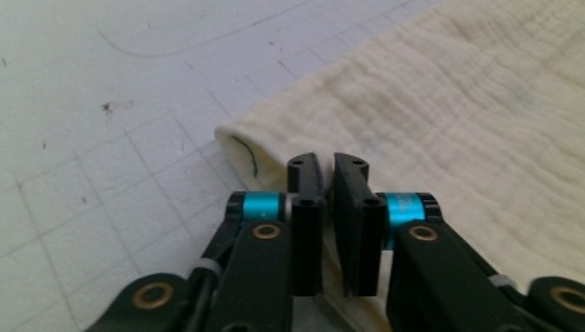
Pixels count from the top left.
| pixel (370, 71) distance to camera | 15cm |
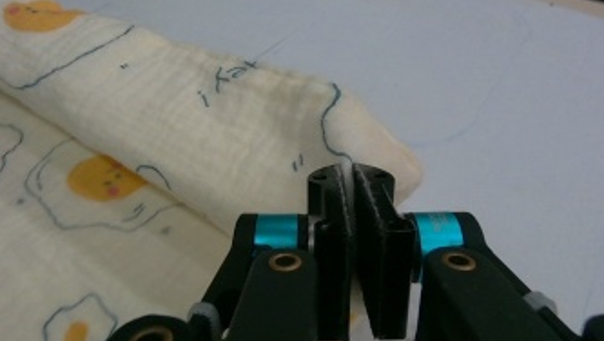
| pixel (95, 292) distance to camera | 15cm |
